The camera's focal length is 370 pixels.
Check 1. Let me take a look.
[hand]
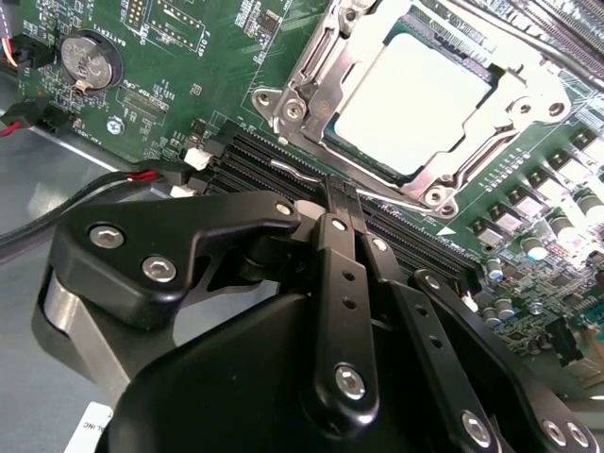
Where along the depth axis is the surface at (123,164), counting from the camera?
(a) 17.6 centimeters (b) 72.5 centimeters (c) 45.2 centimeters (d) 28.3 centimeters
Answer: (a)
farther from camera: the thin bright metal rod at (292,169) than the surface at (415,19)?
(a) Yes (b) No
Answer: (a)
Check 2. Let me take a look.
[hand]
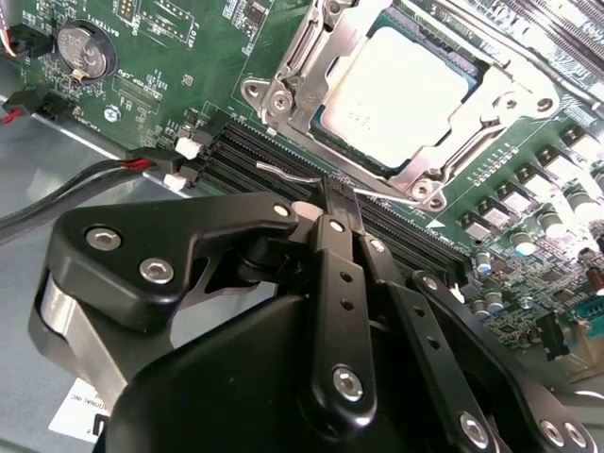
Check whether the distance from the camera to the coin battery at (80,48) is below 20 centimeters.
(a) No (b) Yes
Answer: (b)
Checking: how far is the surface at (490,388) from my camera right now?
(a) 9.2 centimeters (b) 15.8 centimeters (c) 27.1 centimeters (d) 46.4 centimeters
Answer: (a)
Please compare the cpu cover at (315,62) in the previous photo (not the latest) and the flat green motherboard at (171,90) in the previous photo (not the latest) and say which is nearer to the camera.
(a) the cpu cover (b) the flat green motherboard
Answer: (a)
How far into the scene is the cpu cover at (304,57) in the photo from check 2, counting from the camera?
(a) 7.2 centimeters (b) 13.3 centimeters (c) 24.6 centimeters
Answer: (b)
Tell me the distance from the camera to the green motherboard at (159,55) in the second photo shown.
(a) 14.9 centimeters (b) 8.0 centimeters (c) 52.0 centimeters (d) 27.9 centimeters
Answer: (a)
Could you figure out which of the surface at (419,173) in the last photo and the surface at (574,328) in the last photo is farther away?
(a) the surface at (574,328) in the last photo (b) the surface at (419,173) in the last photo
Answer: (a)
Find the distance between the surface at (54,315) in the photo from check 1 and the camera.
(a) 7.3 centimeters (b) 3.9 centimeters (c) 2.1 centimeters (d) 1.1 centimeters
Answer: (a)
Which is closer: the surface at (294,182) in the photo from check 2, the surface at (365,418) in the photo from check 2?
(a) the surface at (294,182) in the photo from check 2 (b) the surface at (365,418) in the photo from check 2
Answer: (b)
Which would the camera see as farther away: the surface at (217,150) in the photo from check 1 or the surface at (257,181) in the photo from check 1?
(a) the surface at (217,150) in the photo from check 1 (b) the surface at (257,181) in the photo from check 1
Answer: (b)
